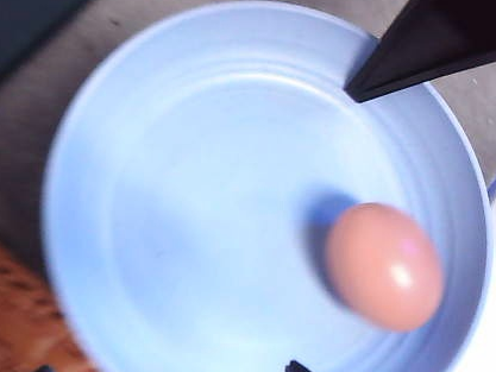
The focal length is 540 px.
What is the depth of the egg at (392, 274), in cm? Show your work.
Actual size ~ 6.0 cm
Opposite edges: (336, 218), (433, 315)
Size in pixels = sqrt((433 - 336)**2 + (315 - 218)**2) = 137 px
Distance = focal length * actual size / size in pixels = 540 * 6.0 / 137 = 23.6 cm
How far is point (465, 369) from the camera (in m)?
0.337
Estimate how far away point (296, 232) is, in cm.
26.9
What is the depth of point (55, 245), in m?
0.234
